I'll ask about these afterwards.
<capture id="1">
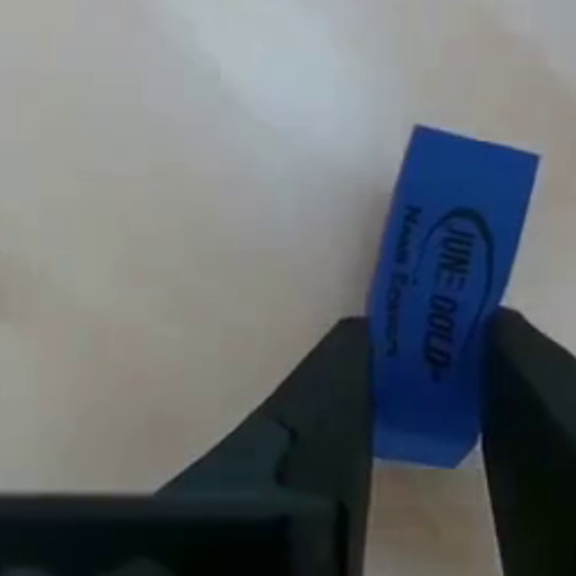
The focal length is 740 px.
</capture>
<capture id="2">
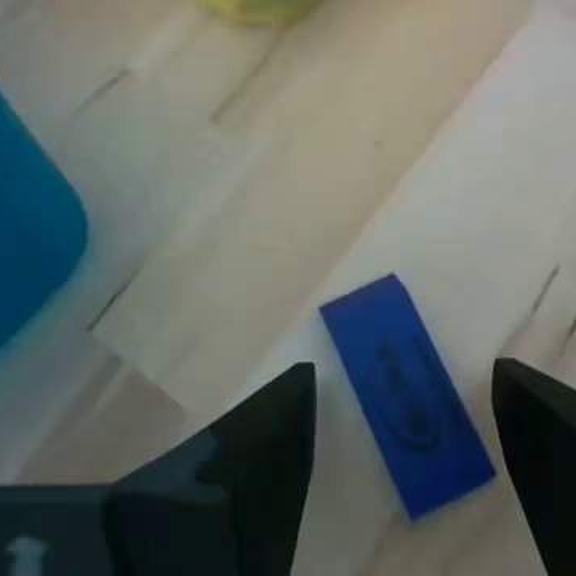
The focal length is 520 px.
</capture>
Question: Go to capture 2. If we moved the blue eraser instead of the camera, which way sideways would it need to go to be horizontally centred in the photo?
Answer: left

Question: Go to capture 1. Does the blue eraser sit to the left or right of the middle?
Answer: right

